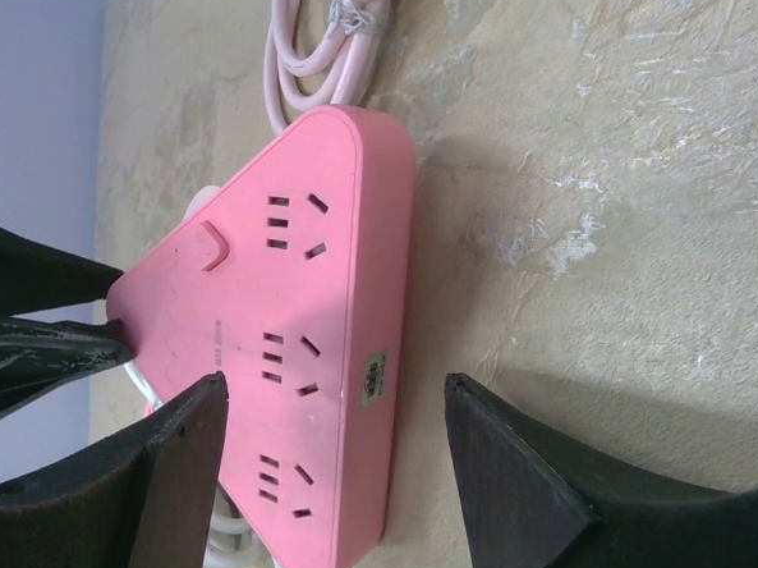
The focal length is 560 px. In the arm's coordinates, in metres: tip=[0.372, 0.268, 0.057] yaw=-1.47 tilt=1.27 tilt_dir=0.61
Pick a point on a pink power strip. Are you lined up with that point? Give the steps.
Pink power strip: at (260, 298)
Where the gripper would land, going straight down: (346, 394)
Offset right in the picture: about -0.023 m
Offset up in the picture: about 0.028 m
Picture right, in the arm's axes = (cos(yaw), sin(yaw)) = (cos(-1.47), sin(-1.47)) = (0.101, -0.995)
Picture up, in the arm's axes = (-sin(yaw), cos(yaw)) = (0.995, 0.101)
Move = offset right * picture right + offset up * picture up = -0.023 * (0.101, -0.995) + 0.028 * (0.995, 0.101) = (0.026, 0.026) m
New position = tip + move = (0.372, 0.268) + (0.026, 0.026) = (0.398, 0.294) m
Length of the move = sqrt(0.026^2 + 0.026^2) = 0.037 m
Lined up (within 0.02 m)? 0.037 >= 0.02, so no
